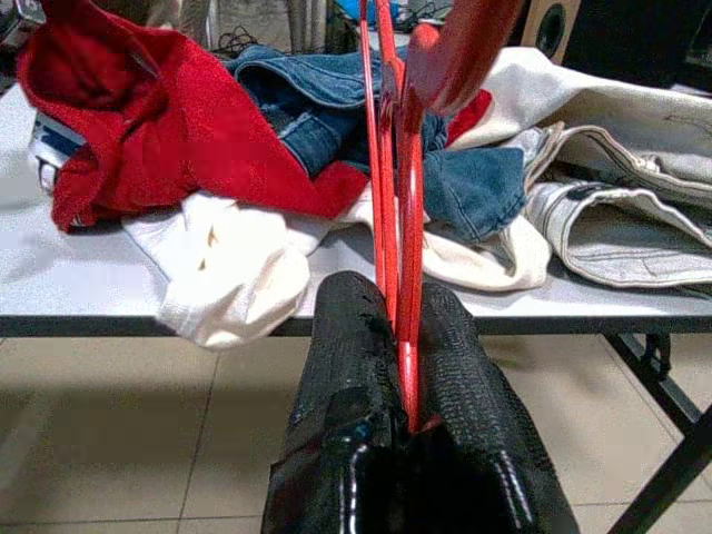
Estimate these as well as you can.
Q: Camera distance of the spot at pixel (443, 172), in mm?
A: approximately 302mm
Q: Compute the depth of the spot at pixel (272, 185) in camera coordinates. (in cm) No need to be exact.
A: approximately 29cm
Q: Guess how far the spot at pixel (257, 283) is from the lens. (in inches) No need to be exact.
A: approximately 9in
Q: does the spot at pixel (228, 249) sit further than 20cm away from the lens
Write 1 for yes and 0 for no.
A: 1
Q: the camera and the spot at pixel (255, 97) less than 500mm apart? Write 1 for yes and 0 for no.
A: 1
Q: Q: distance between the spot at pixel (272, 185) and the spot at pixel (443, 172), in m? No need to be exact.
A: approximately 0.11m
